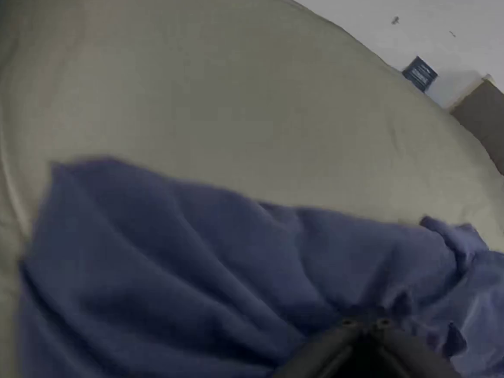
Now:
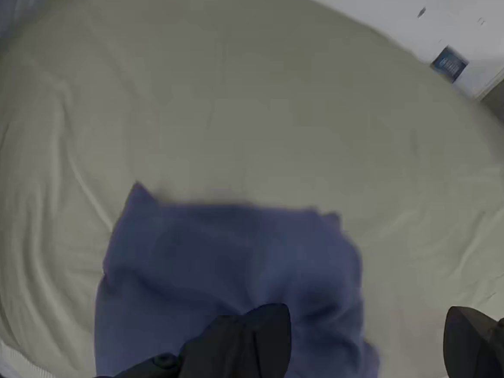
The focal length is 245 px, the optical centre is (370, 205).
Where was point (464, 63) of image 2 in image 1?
[433, 74]
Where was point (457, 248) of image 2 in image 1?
hidden
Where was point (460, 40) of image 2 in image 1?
[430, 51]
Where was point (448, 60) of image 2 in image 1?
[418, 70]
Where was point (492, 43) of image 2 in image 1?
[462, 56]
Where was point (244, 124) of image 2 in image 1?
[199, 70]
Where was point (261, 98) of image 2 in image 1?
[225, 53]
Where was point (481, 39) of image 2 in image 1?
[451, 51]
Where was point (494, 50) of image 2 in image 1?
[464, 63]
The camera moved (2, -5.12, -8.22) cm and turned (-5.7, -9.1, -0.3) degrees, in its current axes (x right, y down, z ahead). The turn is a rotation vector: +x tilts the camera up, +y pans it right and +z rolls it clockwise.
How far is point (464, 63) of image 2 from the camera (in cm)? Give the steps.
In image 1: (433, 74)
Lens distortion: too large to triangulate
Depth by eye ≈ 116.2 cm
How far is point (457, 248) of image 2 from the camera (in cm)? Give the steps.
In image 1: hidden, so can't triangulate
Depth by eye ≈ 41.7 cm
